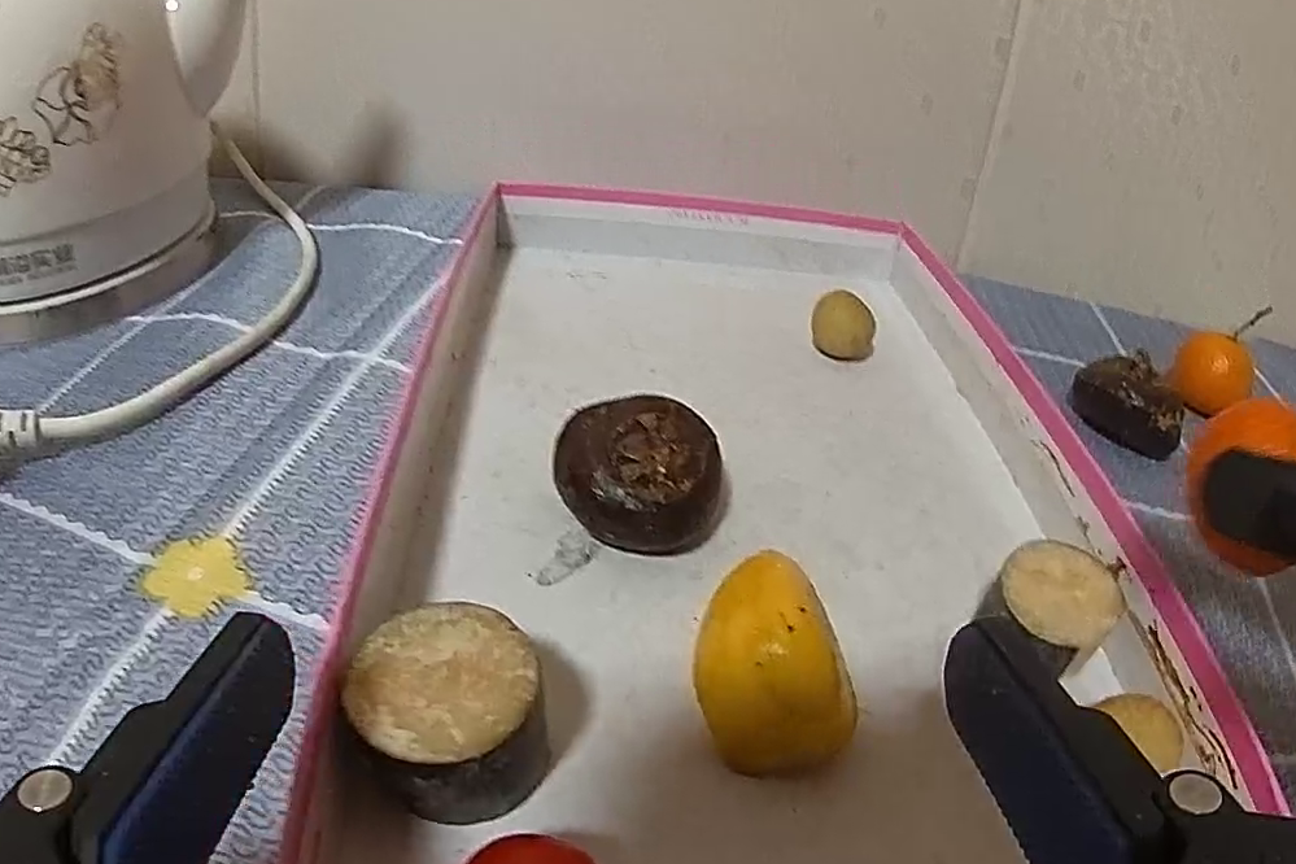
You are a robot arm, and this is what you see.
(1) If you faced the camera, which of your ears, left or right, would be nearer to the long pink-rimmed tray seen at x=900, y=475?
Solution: left
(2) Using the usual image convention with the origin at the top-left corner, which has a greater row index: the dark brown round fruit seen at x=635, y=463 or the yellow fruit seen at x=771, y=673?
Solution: the yellow fruit
